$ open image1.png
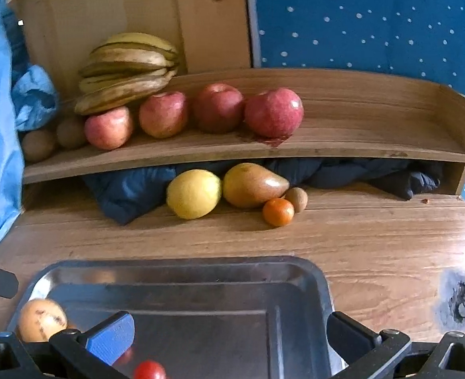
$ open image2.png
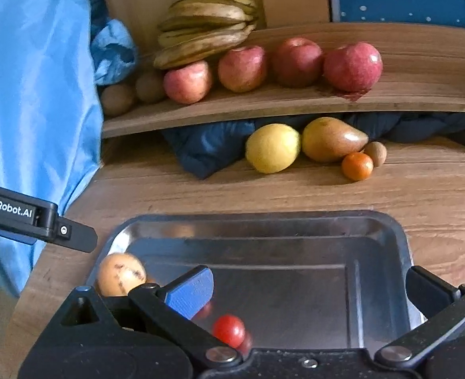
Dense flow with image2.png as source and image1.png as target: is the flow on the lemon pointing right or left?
left
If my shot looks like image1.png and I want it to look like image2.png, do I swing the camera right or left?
left
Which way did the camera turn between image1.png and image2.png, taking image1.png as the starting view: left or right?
left
